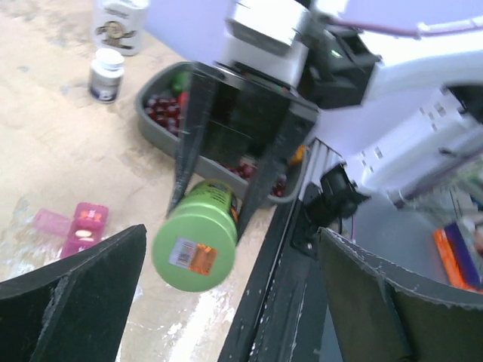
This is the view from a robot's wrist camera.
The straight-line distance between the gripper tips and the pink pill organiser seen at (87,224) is 13 in.
